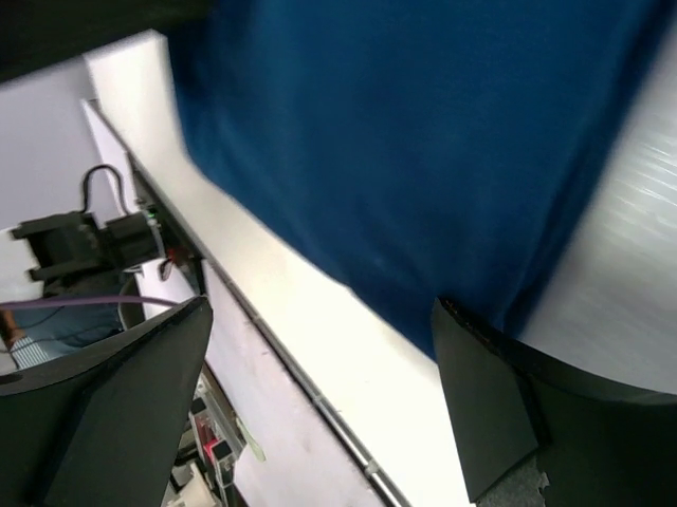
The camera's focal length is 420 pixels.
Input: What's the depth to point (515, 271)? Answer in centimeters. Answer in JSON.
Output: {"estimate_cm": 12}
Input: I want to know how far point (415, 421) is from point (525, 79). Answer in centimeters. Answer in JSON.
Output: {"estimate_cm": 18}
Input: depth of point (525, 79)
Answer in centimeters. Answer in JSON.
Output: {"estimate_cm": 10}
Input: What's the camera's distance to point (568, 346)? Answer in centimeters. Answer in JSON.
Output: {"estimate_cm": 13}
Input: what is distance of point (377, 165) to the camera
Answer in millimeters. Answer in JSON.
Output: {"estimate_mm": 142}
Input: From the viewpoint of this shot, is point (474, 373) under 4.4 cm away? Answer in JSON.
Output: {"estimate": false}
